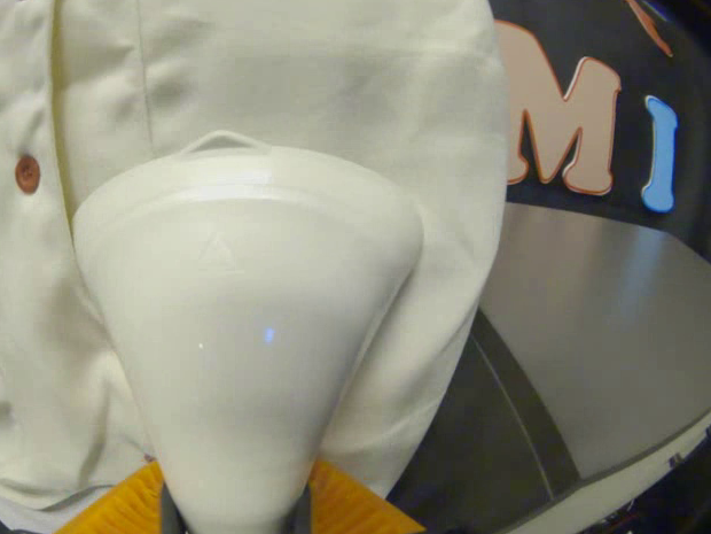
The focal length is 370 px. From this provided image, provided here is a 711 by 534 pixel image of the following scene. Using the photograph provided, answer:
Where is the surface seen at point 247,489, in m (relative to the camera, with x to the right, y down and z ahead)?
(-0.025, 0.070, 0.081)

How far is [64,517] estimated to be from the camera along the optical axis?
0.13 meters

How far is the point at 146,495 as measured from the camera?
80 mm

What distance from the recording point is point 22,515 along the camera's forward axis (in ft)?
0.39

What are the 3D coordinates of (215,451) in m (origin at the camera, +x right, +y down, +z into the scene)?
(-0.034, 0.056, 0.081)

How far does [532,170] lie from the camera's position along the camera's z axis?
498 millimetres

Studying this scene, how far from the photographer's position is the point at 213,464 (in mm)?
80

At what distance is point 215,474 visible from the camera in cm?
8.0

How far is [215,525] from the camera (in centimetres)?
7.6

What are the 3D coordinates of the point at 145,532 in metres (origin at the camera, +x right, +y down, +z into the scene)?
(-0.049, 0.082, 0.061)

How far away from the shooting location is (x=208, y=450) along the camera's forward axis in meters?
0.08

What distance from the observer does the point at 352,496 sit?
96 millimetres
